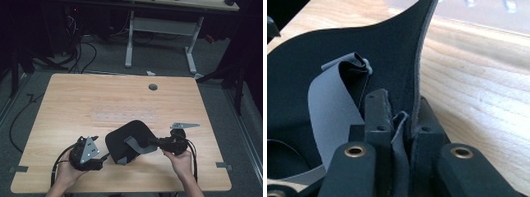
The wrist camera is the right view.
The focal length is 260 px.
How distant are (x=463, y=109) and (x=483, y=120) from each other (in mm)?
20

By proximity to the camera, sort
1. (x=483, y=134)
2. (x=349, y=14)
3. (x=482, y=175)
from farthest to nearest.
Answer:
1. (x=349, y=14)
2. (x=483, y=134)
3. (x=482, y=175)

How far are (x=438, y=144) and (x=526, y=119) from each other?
0.135 m

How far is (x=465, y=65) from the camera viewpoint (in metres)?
0.243

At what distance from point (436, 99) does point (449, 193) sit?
172 millimetres

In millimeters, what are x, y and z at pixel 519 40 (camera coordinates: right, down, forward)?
(104, -50, 232)

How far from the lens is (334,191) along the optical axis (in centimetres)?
5.9

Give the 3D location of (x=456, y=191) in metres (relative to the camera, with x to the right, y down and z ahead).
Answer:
(0.014, 0.023, 0.064)

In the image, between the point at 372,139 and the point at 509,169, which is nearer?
the point at 372,139

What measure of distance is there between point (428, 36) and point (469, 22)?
0.148ft

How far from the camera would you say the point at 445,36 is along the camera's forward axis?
278 mm

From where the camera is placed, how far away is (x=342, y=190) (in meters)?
0.060

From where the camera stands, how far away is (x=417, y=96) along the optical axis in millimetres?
91

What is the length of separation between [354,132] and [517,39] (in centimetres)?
19.6

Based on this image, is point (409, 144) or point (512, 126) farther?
point (512, 126)

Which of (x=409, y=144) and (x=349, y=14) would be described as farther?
(x=349, y=14)

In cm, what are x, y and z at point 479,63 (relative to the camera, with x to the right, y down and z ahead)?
(7.2, -3.1, 23.7)

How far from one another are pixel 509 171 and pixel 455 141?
0.143ft

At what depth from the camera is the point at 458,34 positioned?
0.887 feet

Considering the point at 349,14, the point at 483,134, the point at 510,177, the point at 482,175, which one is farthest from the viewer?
the point at 349,14

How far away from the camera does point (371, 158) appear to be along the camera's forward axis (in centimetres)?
7.2

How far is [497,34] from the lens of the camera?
24.7cm

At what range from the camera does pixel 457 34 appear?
271 millimetres
